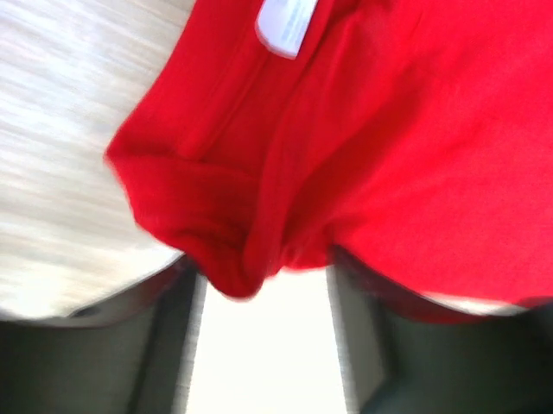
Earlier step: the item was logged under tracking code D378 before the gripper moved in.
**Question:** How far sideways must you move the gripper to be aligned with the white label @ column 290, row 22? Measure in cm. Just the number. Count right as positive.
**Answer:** 0.8

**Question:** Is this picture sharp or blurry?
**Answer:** The picture is blurry, with soft edges throughout.

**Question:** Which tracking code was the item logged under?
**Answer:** The item was logged under tracking code D378.

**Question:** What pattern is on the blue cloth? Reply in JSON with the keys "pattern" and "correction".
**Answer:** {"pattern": null, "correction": "The cloth is red, not blue, and no pattern is visible on it."}

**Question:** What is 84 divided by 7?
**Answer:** It is 12

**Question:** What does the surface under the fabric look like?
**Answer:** Pale, with faint grey streaks

